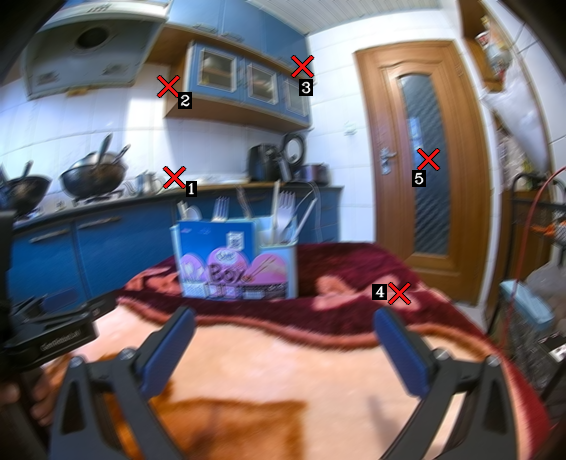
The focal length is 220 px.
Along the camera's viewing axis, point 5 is 43.0 inches out.
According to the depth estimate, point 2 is 36.3 inches from the camera.
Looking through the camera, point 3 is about 51.4 inches away.
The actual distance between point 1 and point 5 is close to 62.7 inches.
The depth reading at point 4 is 10.4 inches.
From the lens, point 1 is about 44.3 inches away.
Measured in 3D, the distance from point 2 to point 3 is 41.3 inches.
